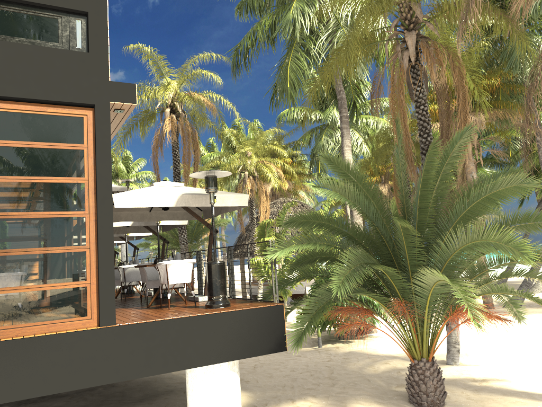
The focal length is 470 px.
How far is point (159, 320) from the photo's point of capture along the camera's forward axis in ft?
20.8

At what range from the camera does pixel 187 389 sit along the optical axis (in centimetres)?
694

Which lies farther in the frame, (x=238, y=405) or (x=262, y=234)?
(x=262, y=234)

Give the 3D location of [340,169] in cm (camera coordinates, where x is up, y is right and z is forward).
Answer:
(45, 127, 855)

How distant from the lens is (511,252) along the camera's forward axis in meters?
5.96

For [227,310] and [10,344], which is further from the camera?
[227,310]

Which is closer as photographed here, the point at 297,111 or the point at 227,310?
the point at 227,310

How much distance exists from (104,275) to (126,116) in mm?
2447

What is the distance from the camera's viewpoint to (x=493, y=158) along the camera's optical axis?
3256 centimetres

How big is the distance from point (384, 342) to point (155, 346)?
8429 mm

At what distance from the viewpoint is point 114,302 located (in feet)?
19.9

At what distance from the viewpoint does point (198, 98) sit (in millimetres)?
22038

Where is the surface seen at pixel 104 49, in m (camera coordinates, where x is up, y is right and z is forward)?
(2.02, -2.32, 6.53)

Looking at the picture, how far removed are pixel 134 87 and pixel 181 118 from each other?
1663cm

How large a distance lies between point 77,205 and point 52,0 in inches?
109

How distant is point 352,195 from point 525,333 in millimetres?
9770

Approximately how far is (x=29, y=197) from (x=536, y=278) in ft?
25.9

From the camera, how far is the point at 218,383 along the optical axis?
22.1 ft

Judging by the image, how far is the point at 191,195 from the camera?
7.96 m

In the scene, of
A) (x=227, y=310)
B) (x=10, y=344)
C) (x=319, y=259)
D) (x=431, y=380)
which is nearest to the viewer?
(x=10, y=344)

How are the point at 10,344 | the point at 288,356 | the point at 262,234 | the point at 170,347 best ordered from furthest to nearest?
the point at 262,234 → the point at 288,356 → the point at 170,347 → the point at 10,344

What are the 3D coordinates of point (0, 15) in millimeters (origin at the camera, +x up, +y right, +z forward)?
(2309, -3488, 6046)

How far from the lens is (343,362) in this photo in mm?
10646
